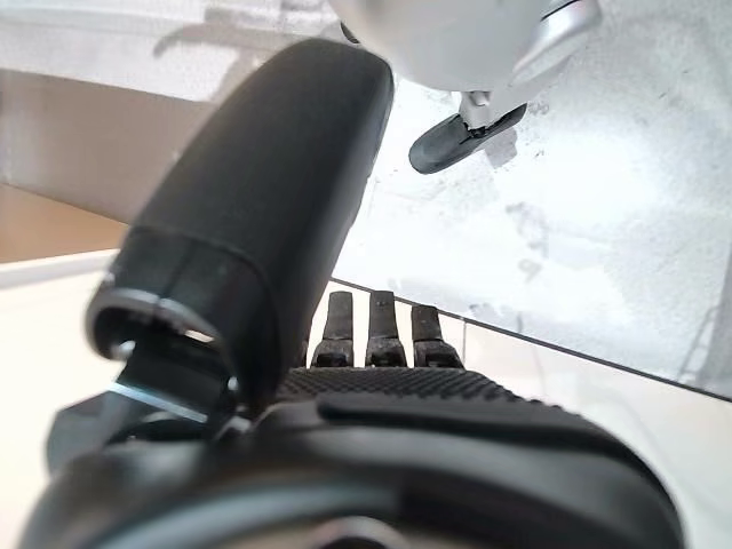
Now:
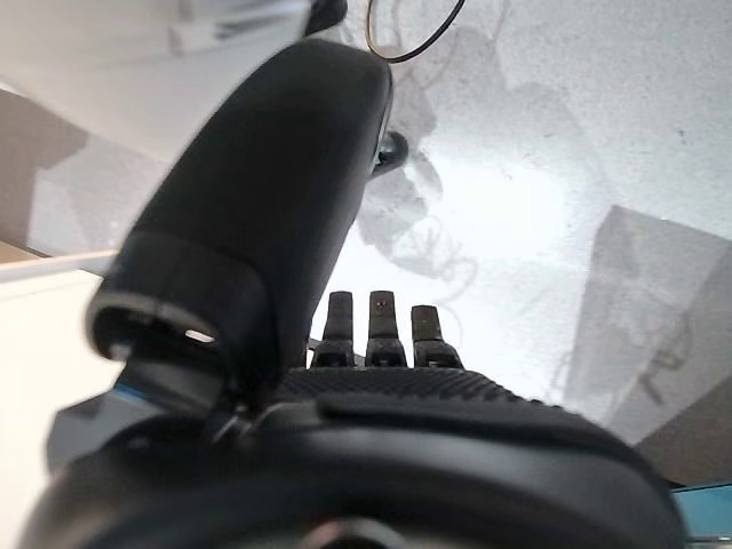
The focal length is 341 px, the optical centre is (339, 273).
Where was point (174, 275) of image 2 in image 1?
on the gripper
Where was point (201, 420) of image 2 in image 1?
on the gripper
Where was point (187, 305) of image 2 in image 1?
on the gripper
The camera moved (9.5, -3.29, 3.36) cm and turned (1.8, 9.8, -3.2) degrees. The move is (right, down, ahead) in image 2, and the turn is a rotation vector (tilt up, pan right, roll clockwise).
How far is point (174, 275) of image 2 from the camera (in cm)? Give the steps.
In image 1: it moves with the camera, so can't triangulate
Depth by eye ~ 4.7 cm
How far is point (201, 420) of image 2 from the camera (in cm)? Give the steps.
In image 1: it moves with the camera, so can't triangulate
Depth by eye ~ 5.1 cm
